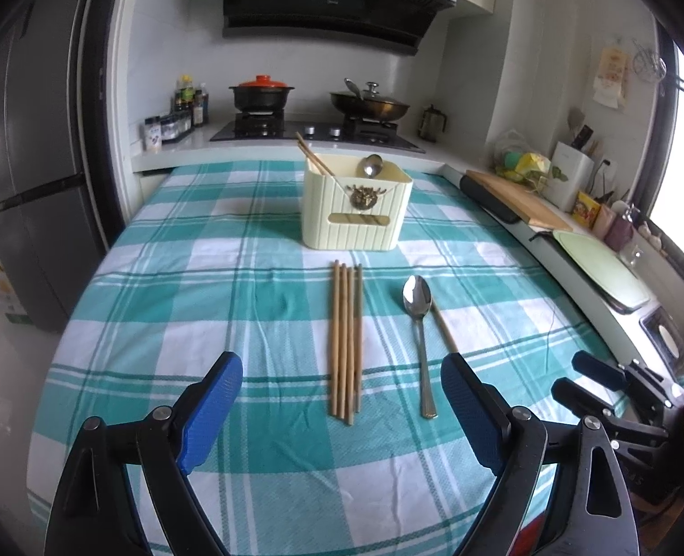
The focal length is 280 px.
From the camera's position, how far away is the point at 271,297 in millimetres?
349

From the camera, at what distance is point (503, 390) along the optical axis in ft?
0.900

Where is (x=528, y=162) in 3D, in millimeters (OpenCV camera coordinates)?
(665, -415, 767)

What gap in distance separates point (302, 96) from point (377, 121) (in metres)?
0.421

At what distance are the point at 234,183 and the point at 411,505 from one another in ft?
2.290

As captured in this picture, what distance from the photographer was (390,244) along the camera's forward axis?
459 mm

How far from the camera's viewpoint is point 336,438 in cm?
22.0

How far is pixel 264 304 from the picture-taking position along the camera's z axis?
1.103ft

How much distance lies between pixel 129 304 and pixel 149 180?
613 millimetres

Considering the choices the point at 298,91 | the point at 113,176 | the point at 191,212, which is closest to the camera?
the point at 191,212

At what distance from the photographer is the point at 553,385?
0.139 m

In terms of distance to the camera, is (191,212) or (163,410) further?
(191,212)

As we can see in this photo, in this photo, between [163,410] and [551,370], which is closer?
[163,410]

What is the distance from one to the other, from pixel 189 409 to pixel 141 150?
951mm

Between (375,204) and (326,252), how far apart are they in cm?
11.0

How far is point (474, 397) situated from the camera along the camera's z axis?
81 millimetres

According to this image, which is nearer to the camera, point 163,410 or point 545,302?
point 163,410

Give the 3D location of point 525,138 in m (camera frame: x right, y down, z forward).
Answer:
(0.765, -0.580, 0.862)

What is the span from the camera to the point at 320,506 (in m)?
0.167

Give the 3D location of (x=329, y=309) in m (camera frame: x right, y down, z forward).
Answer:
(-0.015, 0.039, 0.348)

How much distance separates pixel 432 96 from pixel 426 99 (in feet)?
0.140

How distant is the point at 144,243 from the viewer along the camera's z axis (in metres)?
0.395

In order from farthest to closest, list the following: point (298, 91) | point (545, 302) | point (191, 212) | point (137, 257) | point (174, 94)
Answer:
point (298, 91) → point (174, 94) → point (191, 212) → point (545, 302) → point (137, 257)
